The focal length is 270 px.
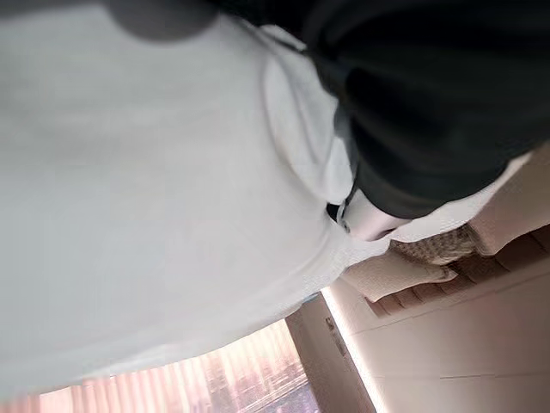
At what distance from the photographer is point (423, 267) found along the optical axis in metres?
1.166

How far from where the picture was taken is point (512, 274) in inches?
40.77

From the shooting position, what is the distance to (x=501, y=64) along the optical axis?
10.1cm

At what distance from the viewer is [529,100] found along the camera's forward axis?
0.358 ft

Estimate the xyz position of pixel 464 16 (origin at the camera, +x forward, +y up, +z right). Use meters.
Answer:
(0.098, 0.075, 0.068)

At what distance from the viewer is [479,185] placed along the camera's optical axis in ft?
0.631

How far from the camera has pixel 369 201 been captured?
22.3 centimetres

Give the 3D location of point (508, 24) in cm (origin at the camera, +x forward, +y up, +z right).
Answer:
(9.2, 6.9, 8.0)

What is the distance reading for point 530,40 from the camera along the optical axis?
9.3 cm

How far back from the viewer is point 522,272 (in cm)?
101.2

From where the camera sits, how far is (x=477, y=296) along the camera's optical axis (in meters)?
1.164

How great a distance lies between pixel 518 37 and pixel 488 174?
0.323 feet

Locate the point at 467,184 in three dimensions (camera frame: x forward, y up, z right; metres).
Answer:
(0.181, 0.025, 0.127)
